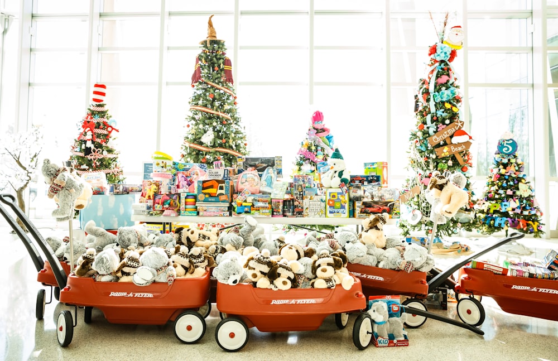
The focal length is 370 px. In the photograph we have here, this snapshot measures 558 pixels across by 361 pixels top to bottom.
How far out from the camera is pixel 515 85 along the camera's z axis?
6945 mm

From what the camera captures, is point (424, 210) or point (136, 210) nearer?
point (136, 210)

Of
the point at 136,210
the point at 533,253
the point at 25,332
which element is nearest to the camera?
the point at 25,332

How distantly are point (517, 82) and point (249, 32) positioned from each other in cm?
521

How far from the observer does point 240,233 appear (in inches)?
102

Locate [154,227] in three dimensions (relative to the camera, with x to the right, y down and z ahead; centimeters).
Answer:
(-127, 48, 379)

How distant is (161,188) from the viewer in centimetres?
313

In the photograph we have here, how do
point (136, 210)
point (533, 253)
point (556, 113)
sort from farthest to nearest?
point (556, 113)
point (533, 253)
point (136, 210)

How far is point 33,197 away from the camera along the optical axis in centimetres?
710

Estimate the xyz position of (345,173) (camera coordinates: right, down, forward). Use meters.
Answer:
(0.58, -0.06, 3.24)

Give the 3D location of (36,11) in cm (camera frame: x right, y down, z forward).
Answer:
(-486, -338, 745)

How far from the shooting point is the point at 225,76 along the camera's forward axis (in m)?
5.27

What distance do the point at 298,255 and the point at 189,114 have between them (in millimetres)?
3693

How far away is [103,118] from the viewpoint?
5301mm

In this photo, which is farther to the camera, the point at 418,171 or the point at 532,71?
the point at 532,71

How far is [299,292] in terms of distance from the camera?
190cm

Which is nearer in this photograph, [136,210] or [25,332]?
[25,332]

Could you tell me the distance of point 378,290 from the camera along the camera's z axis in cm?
237

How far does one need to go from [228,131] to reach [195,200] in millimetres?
2301

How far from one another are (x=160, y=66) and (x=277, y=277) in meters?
6.26

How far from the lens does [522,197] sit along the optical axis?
5.06m

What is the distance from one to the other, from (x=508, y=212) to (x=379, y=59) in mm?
3744

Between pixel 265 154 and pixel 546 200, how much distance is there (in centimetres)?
509
